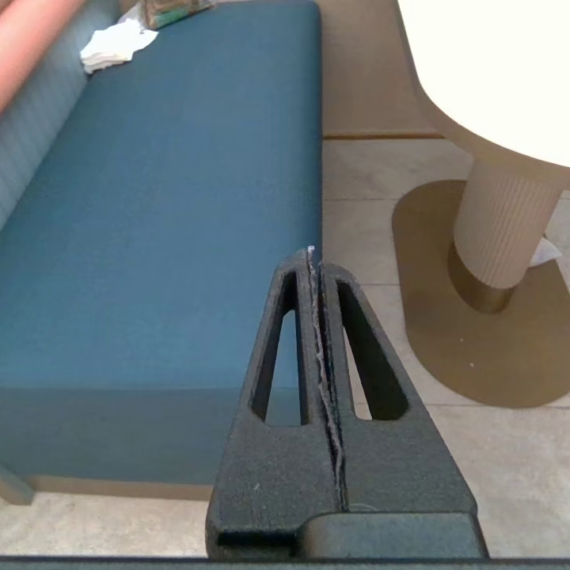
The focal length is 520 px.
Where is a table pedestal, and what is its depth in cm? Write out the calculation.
Location: (495, 333)
Opposite edges: (468, 181), (509, 406)
Apparent span = sqrt((509 - 468)^2 + (406 - 181)^2) = 229 px
Physical span ≈ 46.0 cm
Distance = focal length * physical span / apparent span = 520 * 46.0 / 229 = 104.5 cm
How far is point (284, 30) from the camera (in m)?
1.15
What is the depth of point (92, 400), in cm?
61.1
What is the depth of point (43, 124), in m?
0.90
